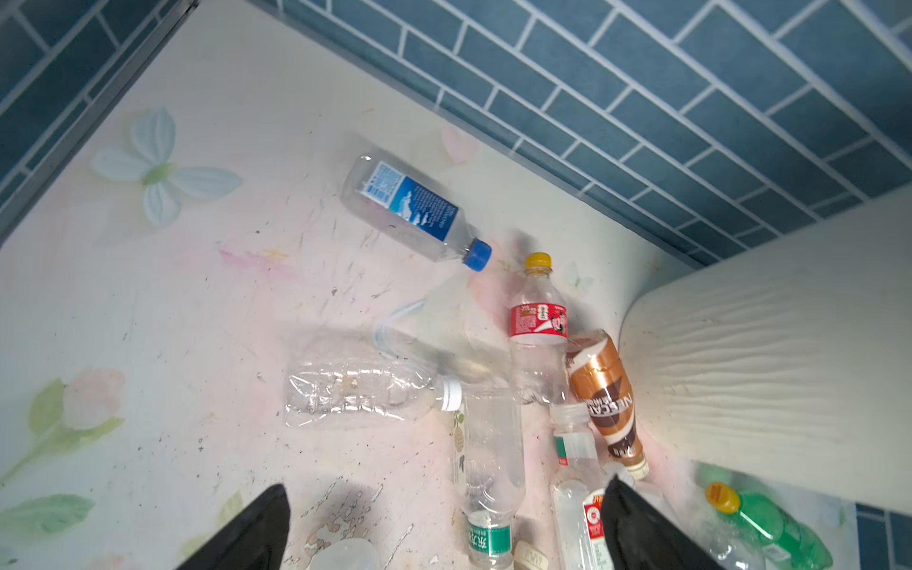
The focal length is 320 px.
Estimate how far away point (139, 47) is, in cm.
33.0
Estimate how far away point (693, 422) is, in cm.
34.3
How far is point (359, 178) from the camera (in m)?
0.315
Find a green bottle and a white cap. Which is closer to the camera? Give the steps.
Green bottle: at (786, 541), depth: about 37.4 cm
White cap: at (448, 384), depth: about 31.0 cm
Compare the depths: 31.0 < 37.4
Closer to the camera: white cap
